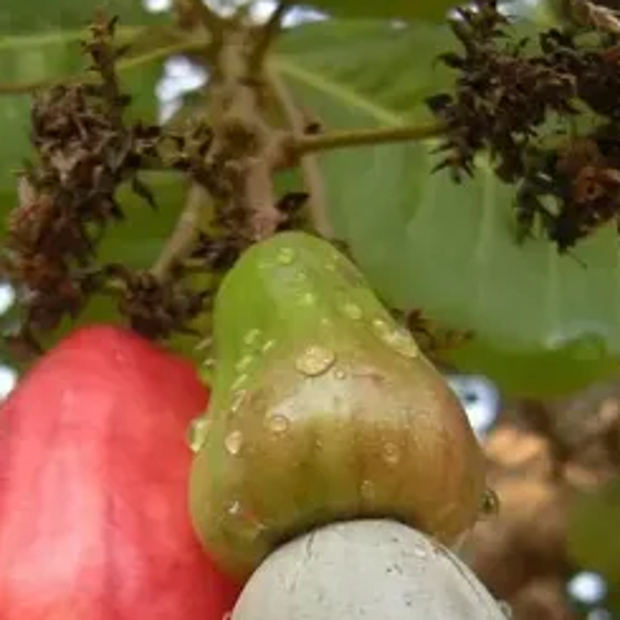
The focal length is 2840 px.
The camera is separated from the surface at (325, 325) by 10 inches.
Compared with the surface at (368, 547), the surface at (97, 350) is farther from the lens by 2 inches.
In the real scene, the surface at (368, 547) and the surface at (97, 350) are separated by 2 inches, point to point.
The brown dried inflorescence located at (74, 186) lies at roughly 11 inches from the camera.
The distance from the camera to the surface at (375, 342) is 10 inches.
